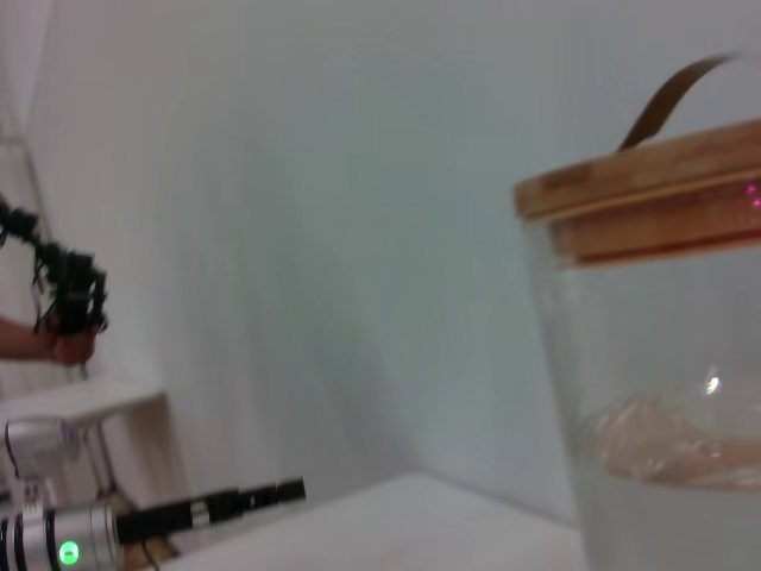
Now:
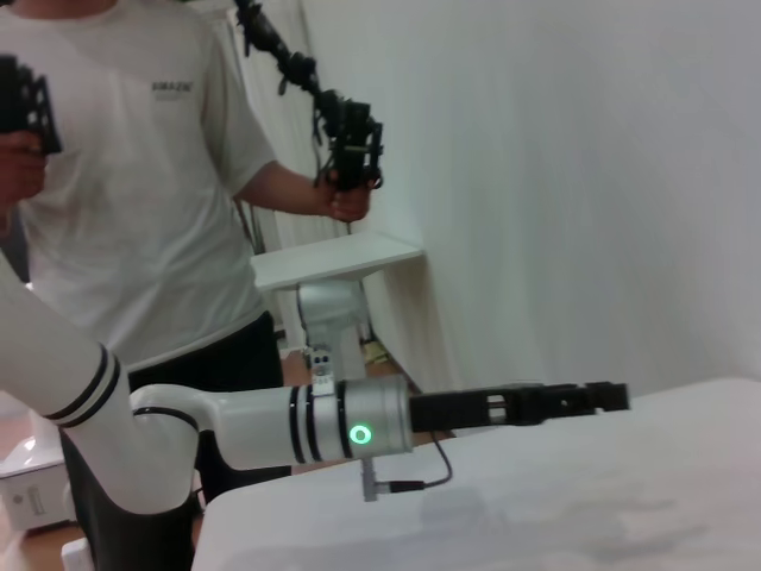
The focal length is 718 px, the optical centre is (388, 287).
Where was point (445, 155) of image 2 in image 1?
[177, 297]
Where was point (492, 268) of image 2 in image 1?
[227, 400]
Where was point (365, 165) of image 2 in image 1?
[89, 311]
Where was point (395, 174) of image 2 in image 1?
[131, 316]
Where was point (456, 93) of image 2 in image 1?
[183, 241]
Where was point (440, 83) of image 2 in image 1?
[169, 232]
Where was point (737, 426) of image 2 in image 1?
[411, 510]
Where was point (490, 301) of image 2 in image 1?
[227, 433]
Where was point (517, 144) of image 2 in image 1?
[239, 286]
